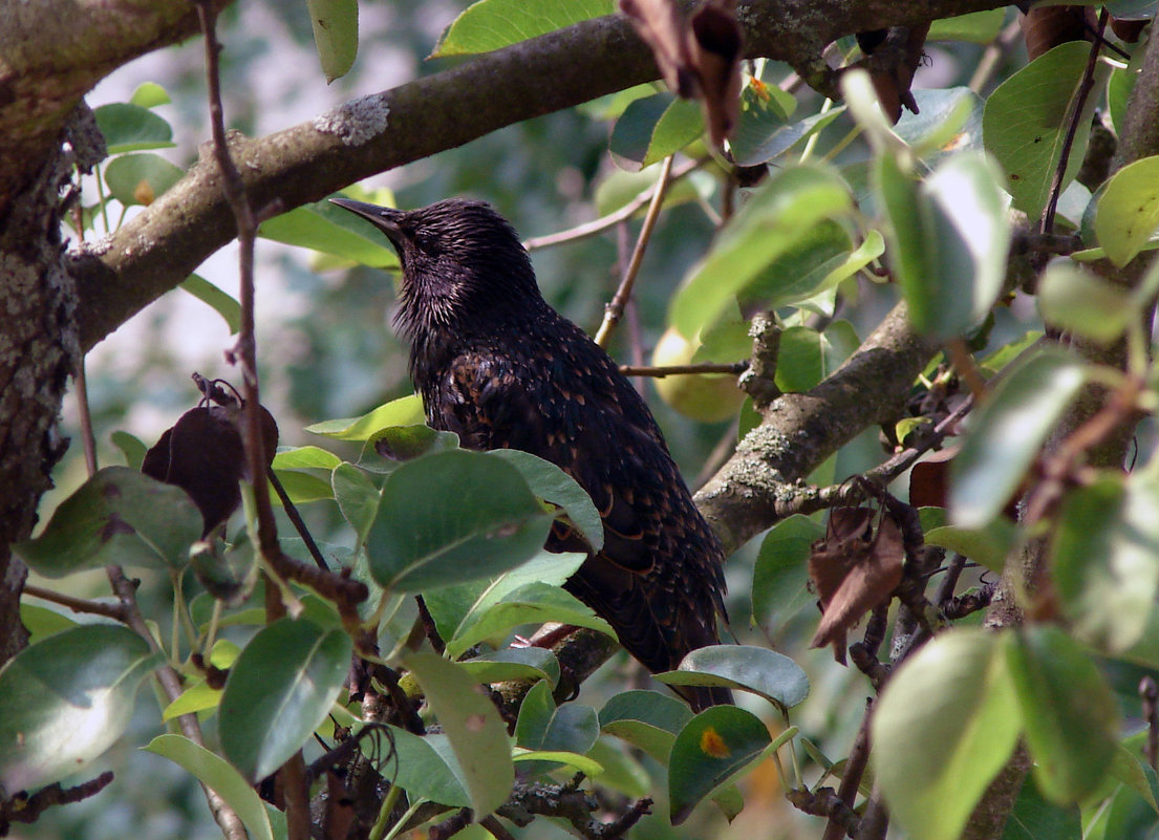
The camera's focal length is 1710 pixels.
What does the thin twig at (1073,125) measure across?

0.3 cm.

